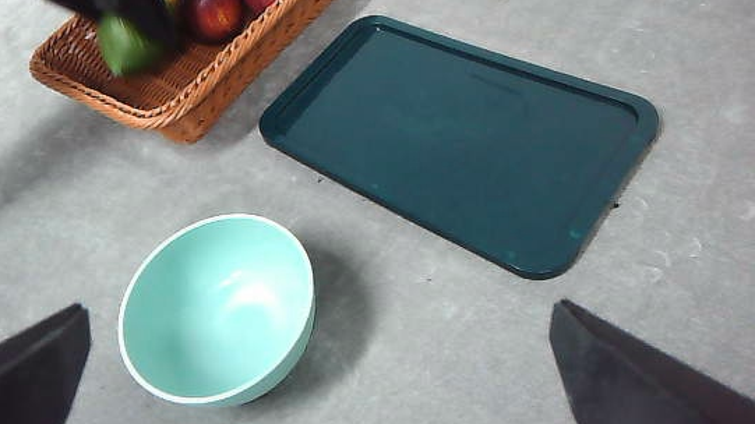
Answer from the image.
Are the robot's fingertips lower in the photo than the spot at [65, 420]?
no
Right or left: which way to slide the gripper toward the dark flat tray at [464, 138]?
right
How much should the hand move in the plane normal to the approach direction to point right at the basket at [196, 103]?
9.5 centimetres to the left, 5.5 centimetres down
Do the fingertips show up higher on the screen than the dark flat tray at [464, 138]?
no
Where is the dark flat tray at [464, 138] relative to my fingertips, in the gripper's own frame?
10.6 centimetres to the right, 7.4 centimetres down, 33.7 centimetres forward
